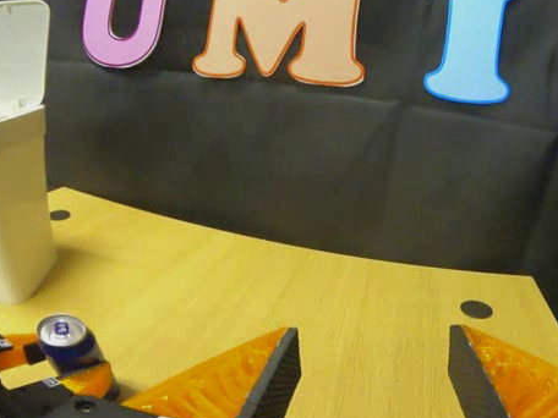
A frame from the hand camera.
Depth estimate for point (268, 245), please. That's 81 cm.
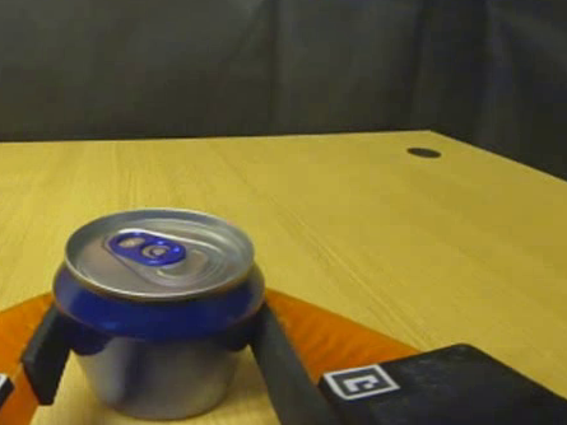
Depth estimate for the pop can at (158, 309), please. That's 11 cm.
